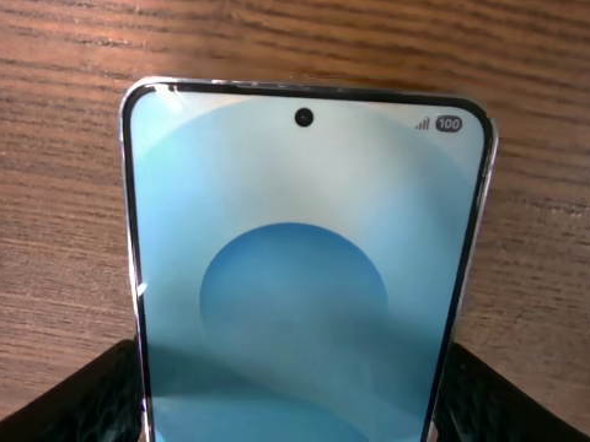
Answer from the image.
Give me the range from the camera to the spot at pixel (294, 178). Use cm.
~7.4 cm
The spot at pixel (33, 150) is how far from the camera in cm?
~8.5 cm
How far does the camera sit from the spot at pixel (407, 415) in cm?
~9.1 cm
